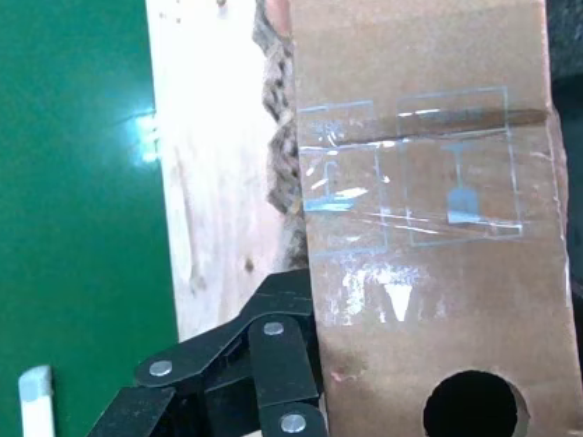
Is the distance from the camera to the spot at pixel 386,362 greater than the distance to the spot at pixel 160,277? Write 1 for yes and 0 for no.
0
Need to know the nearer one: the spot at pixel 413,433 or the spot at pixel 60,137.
the spot at pixel 413,433
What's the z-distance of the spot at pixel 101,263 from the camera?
19.2 inches
